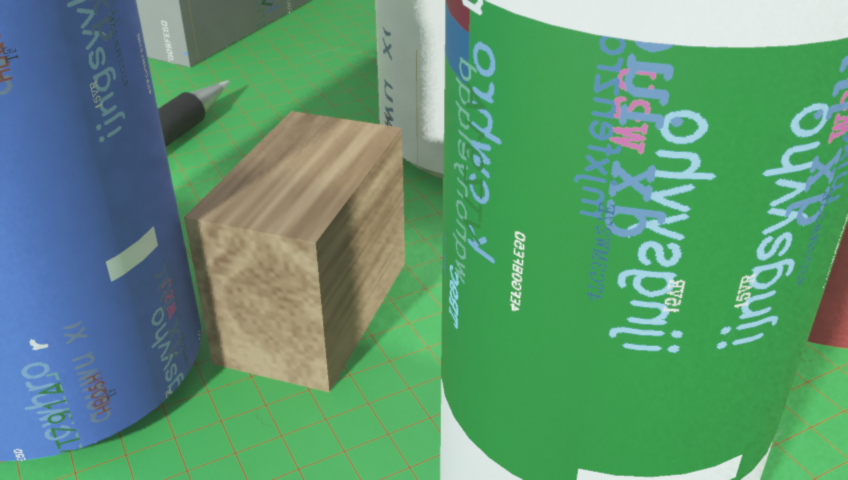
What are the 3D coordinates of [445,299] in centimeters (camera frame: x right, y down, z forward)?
(0.4, 1.0, 14.0)

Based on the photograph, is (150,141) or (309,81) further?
(309,81)

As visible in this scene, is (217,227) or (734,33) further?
(217,227)

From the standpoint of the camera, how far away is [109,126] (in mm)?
161

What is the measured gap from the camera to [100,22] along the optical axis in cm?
15.3

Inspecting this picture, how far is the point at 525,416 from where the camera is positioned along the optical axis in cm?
12.9

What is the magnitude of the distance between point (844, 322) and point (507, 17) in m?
0.159

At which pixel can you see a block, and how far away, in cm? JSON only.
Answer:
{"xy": [300, 247], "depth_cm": 18.5}

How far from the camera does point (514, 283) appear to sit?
117 millimetres

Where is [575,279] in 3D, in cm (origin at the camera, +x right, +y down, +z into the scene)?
(2.0, 0.5, 11.0)

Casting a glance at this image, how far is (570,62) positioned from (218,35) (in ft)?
1.022

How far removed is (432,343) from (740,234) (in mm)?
128

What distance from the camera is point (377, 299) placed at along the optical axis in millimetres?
232

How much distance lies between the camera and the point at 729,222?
0.102 metres

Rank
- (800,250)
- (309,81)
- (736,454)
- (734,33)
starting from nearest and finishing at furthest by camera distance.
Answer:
(734,33), (800,250), (736,454), (309,81)

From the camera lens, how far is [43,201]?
0.155 meters

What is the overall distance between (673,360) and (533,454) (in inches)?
1.16

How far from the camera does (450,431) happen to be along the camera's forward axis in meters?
0.152
